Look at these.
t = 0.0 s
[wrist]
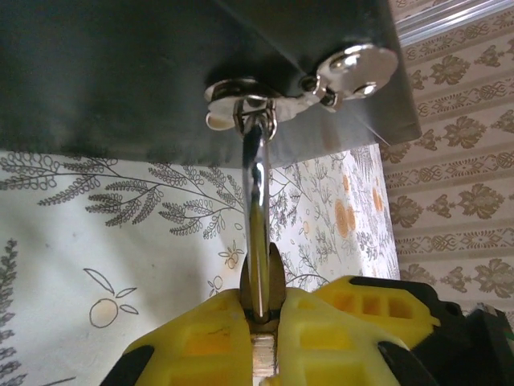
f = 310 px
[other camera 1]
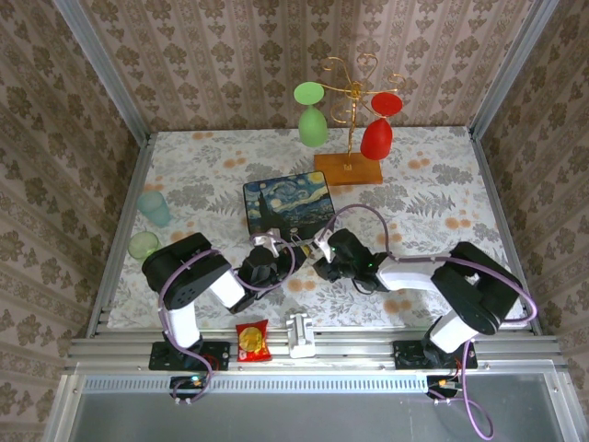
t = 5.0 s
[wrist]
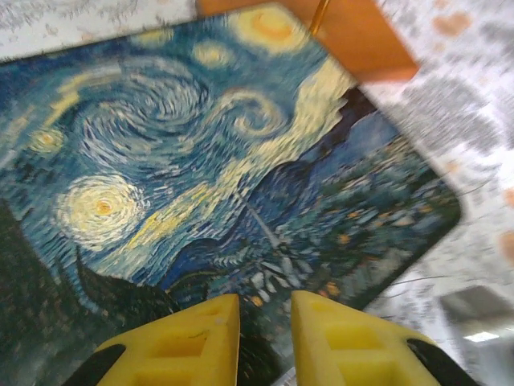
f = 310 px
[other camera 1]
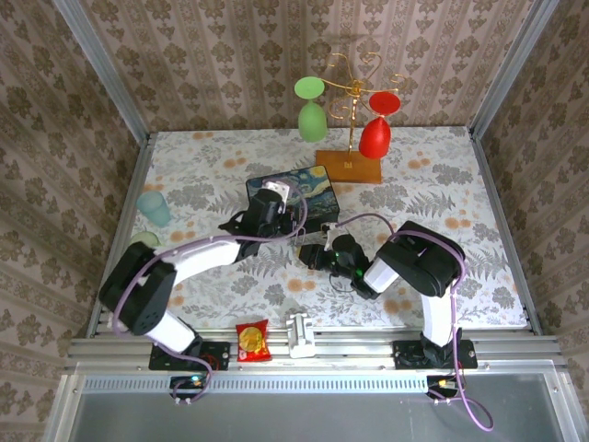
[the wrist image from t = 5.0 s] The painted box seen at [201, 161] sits 0.07 m from the gripper's fingertips.
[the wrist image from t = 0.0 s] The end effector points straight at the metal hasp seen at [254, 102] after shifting 0.00 m to the left and 0.06 m up.
